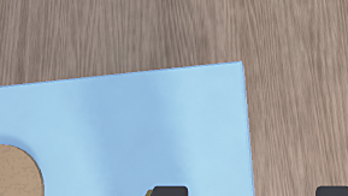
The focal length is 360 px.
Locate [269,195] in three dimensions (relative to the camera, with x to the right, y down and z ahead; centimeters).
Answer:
(23.8, 24.4, 90.2)

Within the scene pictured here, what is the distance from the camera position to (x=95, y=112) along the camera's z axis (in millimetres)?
357

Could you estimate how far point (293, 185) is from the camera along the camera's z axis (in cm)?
88.9

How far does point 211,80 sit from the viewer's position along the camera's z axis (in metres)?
0.332

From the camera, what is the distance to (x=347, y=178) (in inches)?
33.62

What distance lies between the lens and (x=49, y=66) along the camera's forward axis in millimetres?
1128

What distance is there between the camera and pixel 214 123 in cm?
32.5

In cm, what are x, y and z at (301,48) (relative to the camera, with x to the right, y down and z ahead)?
(34.5, -13.2, 93.4)

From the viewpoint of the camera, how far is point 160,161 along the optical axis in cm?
33.3

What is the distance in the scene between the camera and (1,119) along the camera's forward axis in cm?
38.1

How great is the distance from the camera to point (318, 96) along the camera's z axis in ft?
2.961
